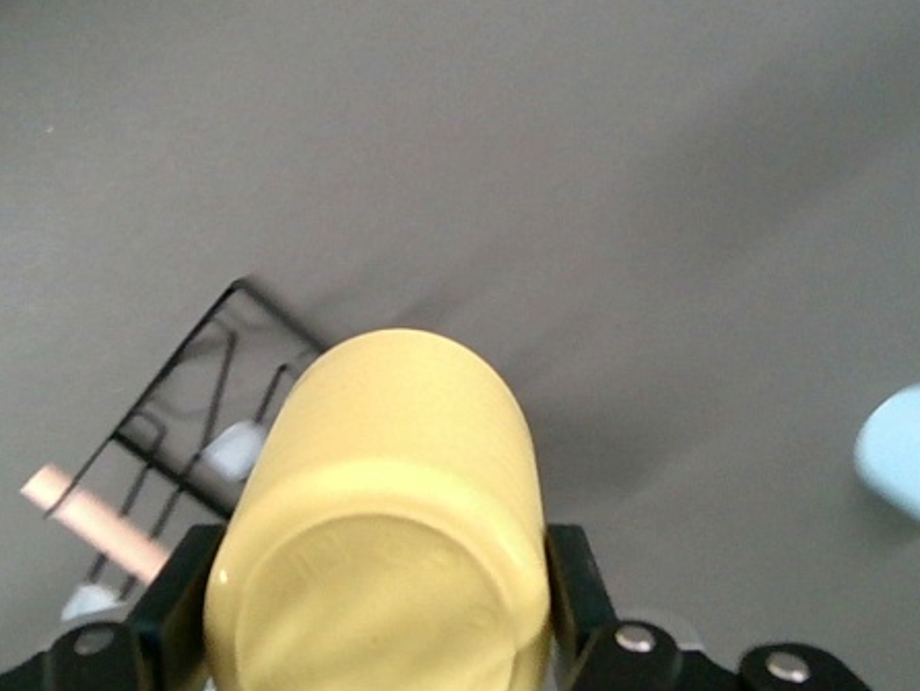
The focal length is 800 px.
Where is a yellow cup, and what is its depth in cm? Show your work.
Location: (376, 557)
Edges: (215, 556), (545, 556)
Apparent size = 545 − 215 = 330 px
Physical size ≈ 5.3 cm
Depth = focal length × physical size ÷ apparent size = 800 × 5.3 ÷ 330 = 12.8 cm
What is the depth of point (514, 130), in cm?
46.4
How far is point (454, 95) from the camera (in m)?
0.46
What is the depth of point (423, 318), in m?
0.49
